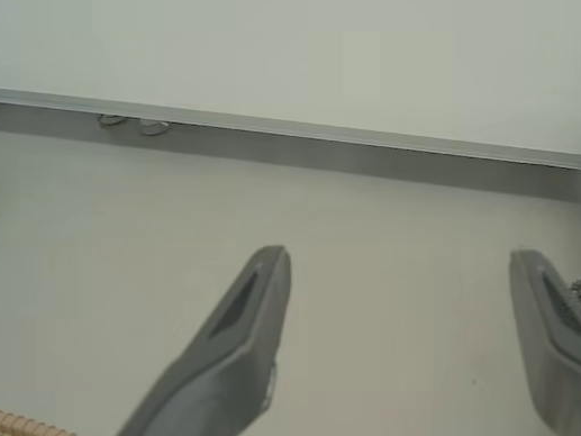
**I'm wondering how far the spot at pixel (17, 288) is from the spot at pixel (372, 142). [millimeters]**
About 403 mm.

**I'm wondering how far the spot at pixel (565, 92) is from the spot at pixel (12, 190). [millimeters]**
About 653 mm.

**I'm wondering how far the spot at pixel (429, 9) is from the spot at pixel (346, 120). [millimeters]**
About 159 mm.

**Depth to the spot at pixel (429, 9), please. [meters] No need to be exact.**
About 0.52 m.

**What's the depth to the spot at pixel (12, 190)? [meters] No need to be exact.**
About 0.72 m.

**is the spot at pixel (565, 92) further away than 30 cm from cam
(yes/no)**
Yes.

